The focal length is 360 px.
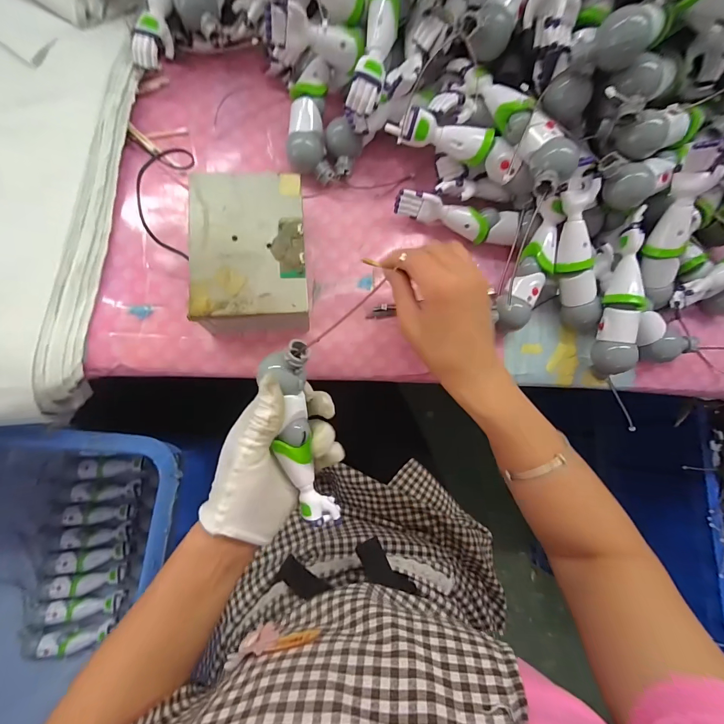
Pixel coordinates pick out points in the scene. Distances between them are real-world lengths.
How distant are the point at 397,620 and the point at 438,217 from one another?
34.1 centimetres

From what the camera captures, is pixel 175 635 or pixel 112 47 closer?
pixel 175 635

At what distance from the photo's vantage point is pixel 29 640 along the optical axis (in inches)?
23.03

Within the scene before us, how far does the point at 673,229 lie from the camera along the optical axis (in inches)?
13.11

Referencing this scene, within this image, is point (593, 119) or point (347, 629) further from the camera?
point (593, 119)

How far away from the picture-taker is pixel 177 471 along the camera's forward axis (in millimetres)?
368

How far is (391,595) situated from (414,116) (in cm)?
41.2

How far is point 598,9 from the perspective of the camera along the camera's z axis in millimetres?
288

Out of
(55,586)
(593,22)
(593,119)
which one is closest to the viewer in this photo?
(593,22)

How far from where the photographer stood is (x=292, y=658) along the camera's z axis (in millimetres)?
220

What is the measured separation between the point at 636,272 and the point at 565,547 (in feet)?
0.830

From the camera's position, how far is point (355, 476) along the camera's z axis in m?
0.458

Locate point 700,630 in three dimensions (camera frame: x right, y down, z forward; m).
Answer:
(0.229, 0.182, 0.246)

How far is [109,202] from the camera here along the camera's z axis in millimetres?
334

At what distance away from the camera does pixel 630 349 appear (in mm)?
333

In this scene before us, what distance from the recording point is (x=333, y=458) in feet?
0.899

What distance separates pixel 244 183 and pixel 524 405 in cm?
29.7

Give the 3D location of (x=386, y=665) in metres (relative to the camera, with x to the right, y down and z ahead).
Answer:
(0.014, 0.174, 0.208)

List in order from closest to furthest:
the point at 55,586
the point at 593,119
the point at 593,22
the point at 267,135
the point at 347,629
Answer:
the point at 347,629 → the point at 593,22 → the point at 593,119 → the point at 267,135 → the point at 55,586

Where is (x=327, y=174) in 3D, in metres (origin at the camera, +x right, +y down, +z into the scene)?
(-0.034, -0.184, 0.356)

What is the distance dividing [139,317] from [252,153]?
199 millimetres

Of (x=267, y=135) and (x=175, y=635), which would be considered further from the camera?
(x=267, y=135)

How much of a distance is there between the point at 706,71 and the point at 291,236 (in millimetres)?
401
